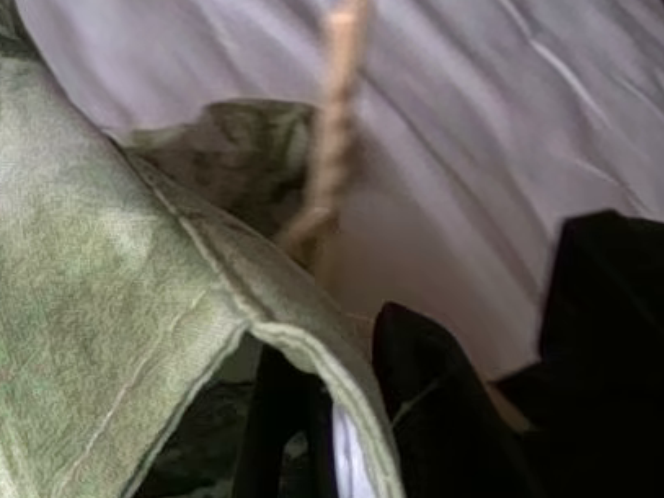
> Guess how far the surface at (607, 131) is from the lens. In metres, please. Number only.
0.583
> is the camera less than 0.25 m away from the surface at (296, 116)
No
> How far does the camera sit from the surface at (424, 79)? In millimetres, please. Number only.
545
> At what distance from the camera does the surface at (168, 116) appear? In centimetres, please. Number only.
46.8
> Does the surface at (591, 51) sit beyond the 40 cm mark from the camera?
Yes
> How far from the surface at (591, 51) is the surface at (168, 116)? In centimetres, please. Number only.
25.7
